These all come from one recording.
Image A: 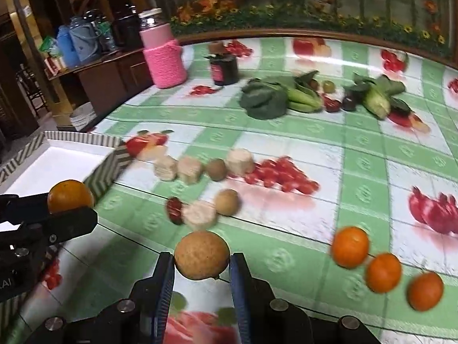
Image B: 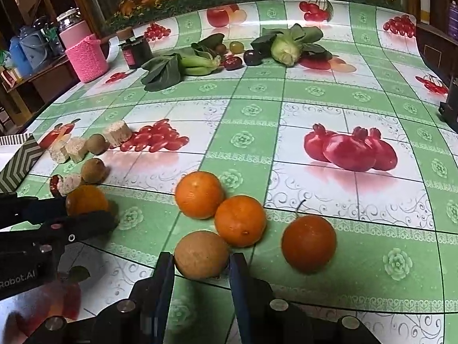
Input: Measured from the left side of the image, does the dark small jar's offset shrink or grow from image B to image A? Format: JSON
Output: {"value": "grow"}
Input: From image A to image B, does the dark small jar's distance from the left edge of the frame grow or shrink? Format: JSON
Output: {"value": "shrink"}
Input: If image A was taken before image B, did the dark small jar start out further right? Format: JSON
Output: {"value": "yes"}
